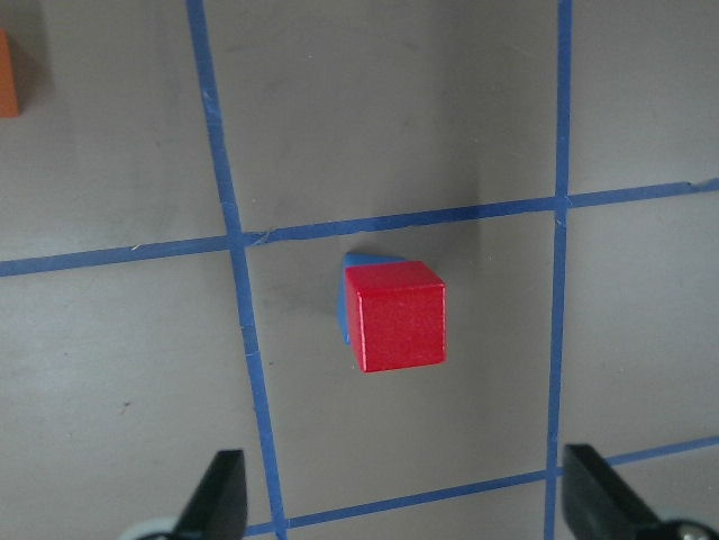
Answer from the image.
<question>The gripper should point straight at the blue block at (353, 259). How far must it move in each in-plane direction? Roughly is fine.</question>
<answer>2 centimetres to the left, 4 centimetres up</answer>
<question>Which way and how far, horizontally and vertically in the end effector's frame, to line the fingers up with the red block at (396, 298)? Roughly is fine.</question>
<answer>1 centimetre to the right, 3 centimetres up</answer>
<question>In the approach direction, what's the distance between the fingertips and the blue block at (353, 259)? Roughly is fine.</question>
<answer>21 centimetres</answer>
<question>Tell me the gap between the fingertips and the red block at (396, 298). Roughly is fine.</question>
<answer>13 centimetres</answer>
